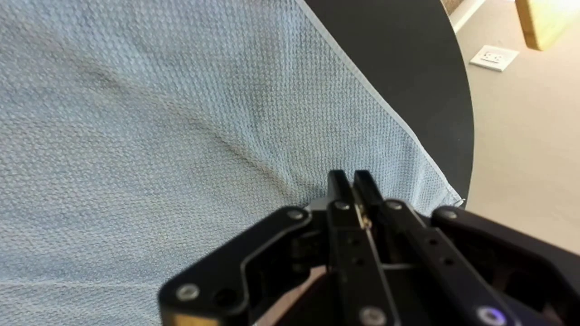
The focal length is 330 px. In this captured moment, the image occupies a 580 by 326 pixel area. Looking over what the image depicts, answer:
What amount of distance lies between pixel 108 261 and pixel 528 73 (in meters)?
1.262

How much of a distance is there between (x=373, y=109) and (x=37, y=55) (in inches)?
10.81

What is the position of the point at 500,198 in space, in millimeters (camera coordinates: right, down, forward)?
(563, 95, 899)

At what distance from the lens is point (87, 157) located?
238 millimetres

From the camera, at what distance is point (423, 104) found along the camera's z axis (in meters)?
0.372

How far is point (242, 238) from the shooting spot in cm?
10.9

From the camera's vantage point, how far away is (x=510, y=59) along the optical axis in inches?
44.81

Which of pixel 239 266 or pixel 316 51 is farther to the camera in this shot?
pixel 316 51

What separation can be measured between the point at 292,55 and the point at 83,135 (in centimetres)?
16.5

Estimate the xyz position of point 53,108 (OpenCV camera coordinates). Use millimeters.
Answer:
(-153, -35, 213)

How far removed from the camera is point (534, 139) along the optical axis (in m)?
0.932

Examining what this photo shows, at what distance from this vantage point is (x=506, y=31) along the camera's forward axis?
4.006 ft

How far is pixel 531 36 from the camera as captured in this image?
445mm

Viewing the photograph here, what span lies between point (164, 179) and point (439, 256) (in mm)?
230

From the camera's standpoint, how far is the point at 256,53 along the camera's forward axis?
257mm

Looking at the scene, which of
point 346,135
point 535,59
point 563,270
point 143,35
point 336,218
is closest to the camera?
point 563,270

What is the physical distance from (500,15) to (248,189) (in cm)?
141.2

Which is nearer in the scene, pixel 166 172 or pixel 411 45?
pixel 166 172

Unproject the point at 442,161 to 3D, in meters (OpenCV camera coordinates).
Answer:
(0.199, -0.003, 0.439)

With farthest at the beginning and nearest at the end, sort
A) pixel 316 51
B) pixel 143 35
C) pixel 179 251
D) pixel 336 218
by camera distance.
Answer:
pixel 179 251 → pixel 316 51 → pixel 143 35 → pixel 336 218

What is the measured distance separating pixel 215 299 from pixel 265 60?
213 millimetres

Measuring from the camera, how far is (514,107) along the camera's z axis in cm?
102.9

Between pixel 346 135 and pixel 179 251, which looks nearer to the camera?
pixel 179 251
